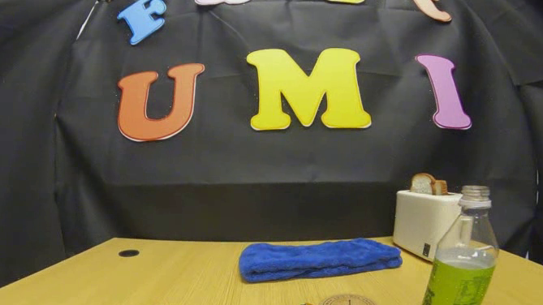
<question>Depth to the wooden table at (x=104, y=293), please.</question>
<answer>0.301 m</answer>
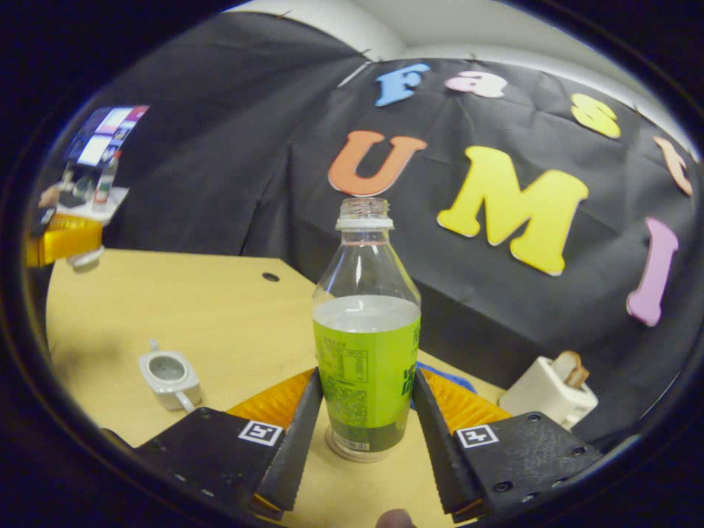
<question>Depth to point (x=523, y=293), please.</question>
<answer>0.423 m</answer>
